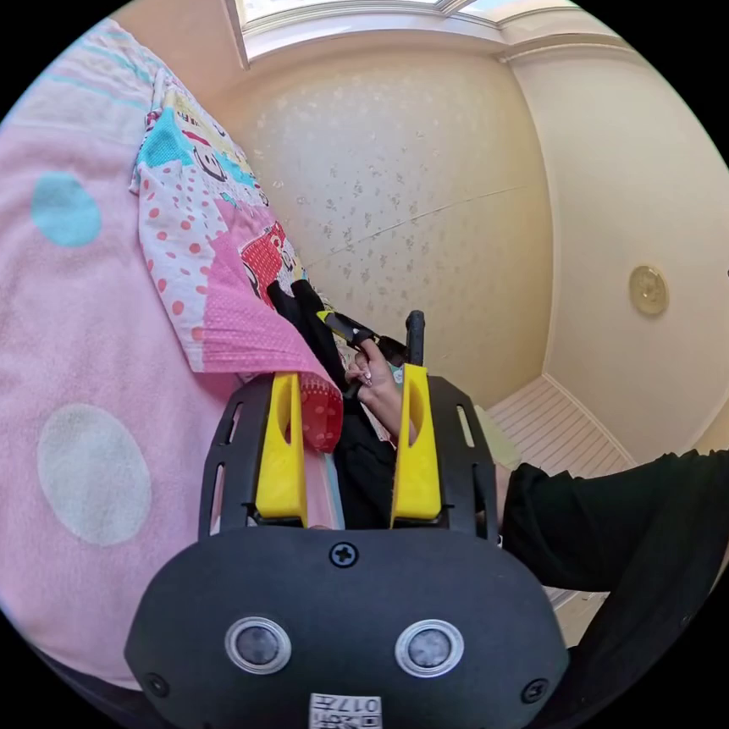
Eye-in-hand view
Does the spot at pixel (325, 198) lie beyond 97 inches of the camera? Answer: nope
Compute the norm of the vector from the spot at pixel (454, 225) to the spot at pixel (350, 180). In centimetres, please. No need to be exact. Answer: 84
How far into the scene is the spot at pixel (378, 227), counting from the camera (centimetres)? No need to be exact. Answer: 145
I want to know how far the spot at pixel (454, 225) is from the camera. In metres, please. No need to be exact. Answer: 1.56
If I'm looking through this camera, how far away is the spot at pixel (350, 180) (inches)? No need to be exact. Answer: 49
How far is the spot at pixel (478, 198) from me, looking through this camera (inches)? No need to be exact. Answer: 58
